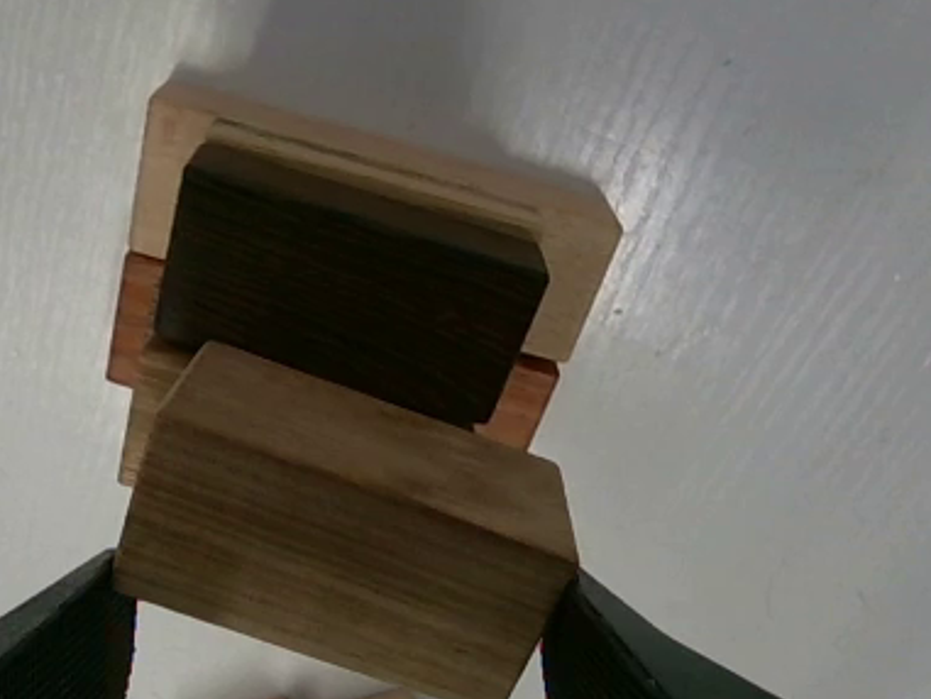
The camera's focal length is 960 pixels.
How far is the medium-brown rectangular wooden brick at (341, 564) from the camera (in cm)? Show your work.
Actual size ≈ 3.8 cm
Edges: (310, 656), (396, 408)
Apparent size = √((396 - 310)² + (656 - 408)²) = 262 px
Depth = focal length · actual size / apparent size = 960 · 3.8 / 262 = 13.9 cm
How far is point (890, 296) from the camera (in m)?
0.195
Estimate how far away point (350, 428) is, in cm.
13.6
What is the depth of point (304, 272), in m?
0.151
